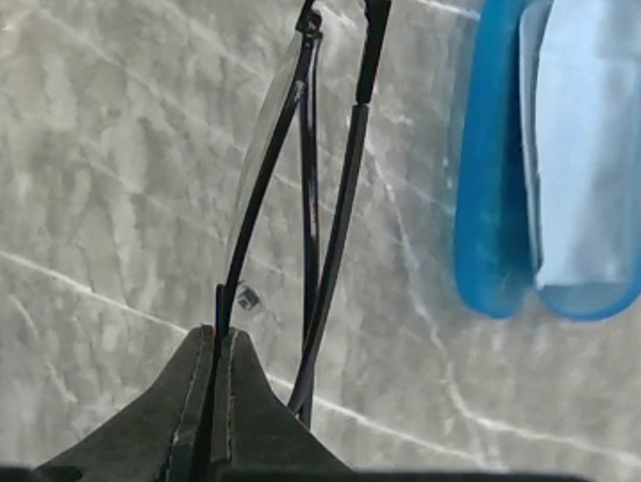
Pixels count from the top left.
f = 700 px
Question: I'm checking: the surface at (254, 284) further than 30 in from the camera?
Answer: No

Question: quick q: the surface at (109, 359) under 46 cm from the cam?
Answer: Yes

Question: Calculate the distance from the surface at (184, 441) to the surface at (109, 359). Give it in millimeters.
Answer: Best guess: 180 mm.

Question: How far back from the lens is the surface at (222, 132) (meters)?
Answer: Its depth is about 0.270 m.

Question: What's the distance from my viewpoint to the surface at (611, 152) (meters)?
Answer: Its depth is about 0.369 m.

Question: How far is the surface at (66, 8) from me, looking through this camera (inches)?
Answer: Looks like 9.1 in.

